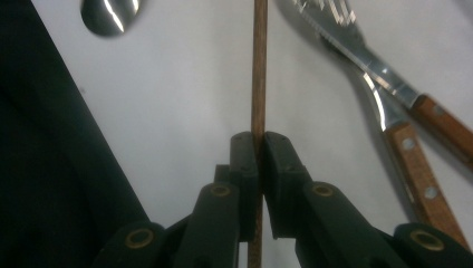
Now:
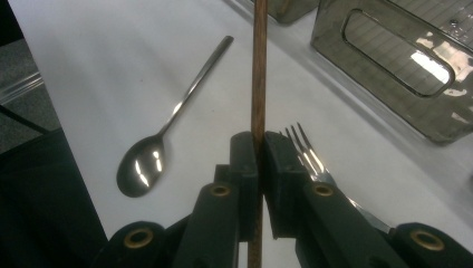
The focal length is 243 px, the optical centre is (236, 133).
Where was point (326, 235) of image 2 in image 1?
on the gripper
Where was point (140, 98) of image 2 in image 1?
out of view
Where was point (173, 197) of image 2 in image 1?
[155, 41]
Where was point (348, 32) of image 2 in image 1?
out of view
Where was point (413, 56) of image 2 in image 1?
out of view
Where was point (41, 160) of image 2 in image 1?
out of view
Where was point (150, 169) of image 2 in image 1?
[124, 3]
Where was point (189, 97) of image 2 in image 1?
out of view
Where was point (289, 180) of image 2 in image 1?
on the gripper
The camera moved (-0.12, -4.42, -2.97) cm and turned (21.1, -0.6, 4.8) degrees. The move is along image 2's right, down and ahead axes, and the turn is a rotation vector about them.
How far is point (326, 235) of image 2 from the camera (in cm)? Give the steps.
Match in image 1: it moves with the camera, so can't triangulate
Depth by eye ≈ 5.3 cm
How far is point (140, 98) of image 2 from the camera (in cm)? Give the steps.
Match in image 1: out of view, so can't triangulate
Depth by eye ≈ 23.0 cm
